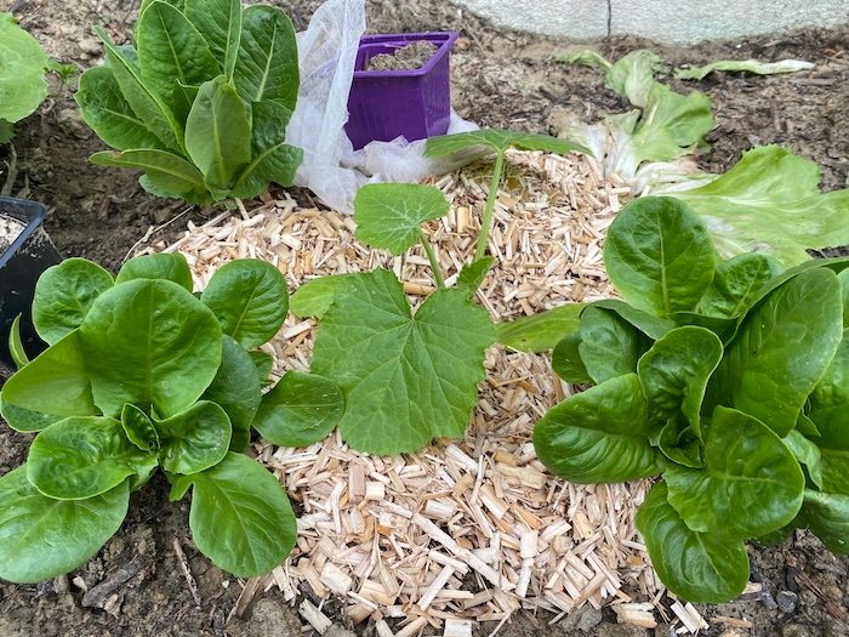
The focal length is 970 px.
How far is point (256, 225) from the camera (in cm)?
86.5
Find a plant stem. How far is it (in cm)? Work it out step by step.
Location: (490, 206)
Edges: (477, 260), (502, 151)
Apparent size = sqrt((502 - 477)^2 + (260 - 151)^2) = 112 px
Actual size: about 9.3 cm
Distance from the camera = focal length * actual size / apparent size = 970 * 9.3 / 112 = 80.5 cm
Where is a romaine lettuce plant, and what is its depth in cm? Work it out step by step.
Location: (708, 398)
Edges: (665, 198), (745, 584)
Apparent size = sqrt((745 - 665)^2 + (584 - 198)^2) = 394 px
Actual size: about 25.9 cm
Distance from the camera = focal length * actual size / apparent size = 970 * 25.9 / 394 = 63.8 cm
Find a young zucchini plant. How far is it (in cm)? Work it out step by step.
Location: (397, 341)
Edges: (389, 183), (406, 450)
Apparent size = sqrt((406 - 389)^2 + (450 - 183)^2) = 268 px
Actual size: about 19.6 cm
Distance from the camera = focal length * actual size / apparent size = 970 * 19.6 / 268 = 70.9 cm
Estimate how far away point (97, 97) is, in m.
0.803
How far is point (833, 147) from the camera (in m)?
0.985
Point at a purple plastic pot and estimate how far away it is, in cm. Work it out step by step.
Location: (400, 91)
Edges: (352, 141), (456, 33)
Apparent size = sqrt((456 - 352)^2 + (141 - 33)^2) = 150 px
Actual size: about 14.0 cm
Distance from the camera = focal length * actual size / apparent size = 970 * 14.0 / 150 = 90.5 cm
